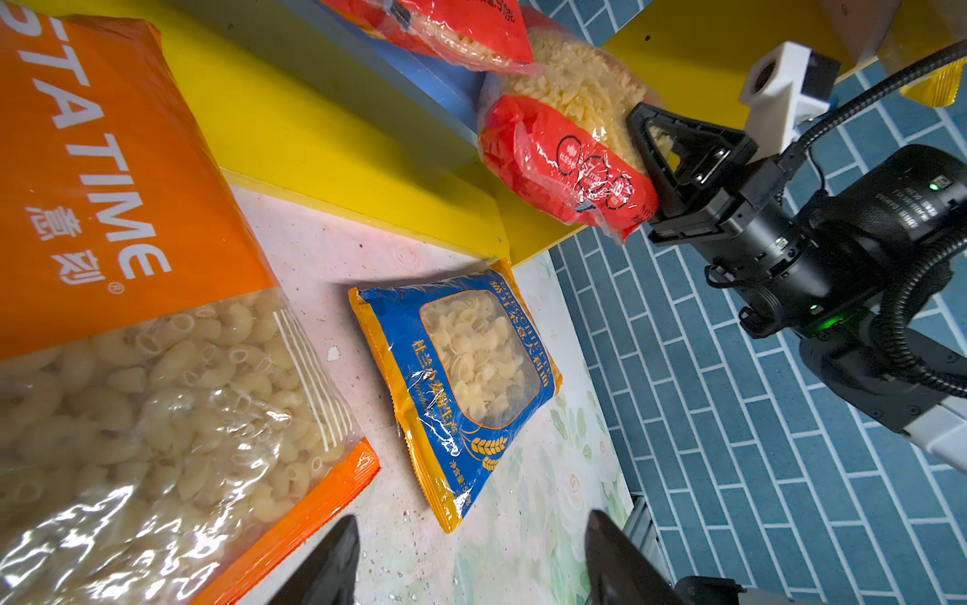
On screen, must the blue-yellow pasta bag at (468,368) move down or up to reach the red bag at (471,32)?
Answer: Up
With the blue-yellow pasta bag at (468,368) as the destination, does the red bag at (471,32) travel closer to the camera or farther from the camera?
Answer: Farther
